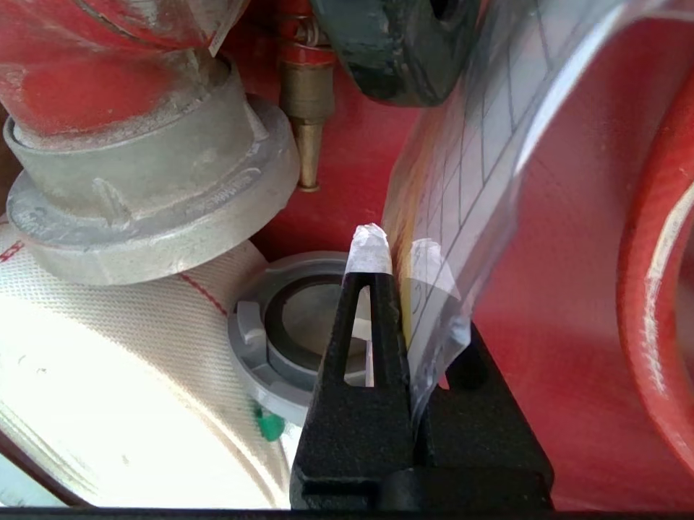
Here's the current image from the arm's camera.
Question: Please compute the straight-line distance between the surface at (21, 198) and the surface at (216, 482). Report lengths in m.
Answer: Approx. 0.187 metres.

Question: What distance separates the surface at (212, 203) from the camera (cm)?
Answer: Approx. 15.9 centimetres.

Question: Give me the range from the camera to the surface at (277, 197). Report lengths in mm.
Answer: Approx. 177 millimetres.

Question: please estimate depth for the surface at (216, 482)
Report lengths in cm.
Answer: Approx. 27.2 centimetres.

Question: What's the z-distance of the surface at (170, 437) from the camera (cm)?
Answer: Approx. 24.9 centimetres.

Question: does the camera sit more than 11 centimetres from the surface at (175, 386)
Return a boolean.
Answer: True

